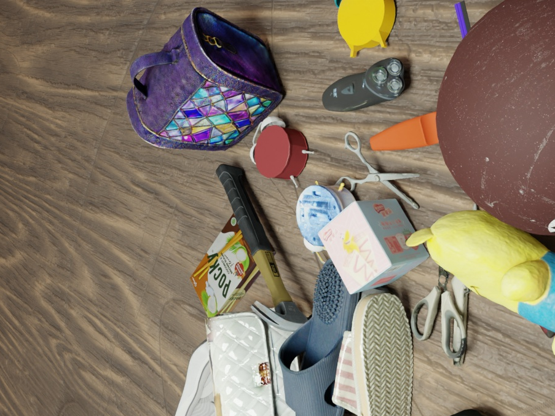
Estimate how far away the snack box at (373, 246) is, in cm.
73.0
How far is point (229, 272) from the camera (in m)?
0.975
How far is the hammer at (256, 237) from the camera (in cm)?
89.7
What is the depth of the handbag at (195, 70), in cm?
90.8
